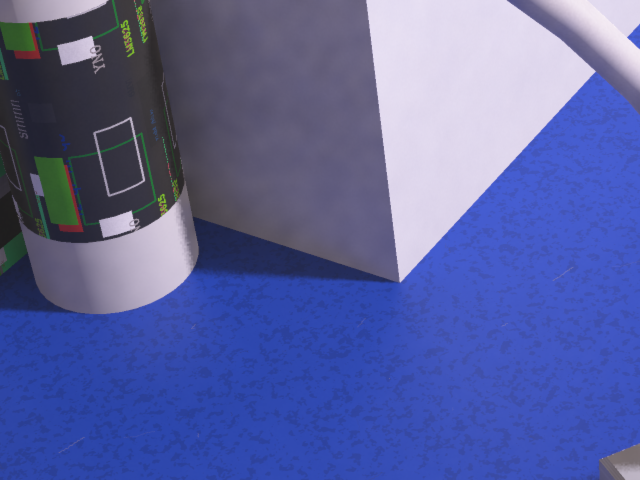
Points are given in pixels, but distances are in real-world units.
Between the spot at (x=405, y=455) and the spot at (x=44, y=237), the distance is 19.1cm.
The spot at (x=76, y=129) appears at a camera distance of 75.7cm.
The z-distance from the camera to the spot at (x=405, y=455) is 72.3cm.
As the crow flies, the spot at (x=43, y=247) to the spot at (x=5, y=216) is 4.3cm.
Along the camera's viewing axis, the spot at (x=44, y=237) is 79.9cm out.
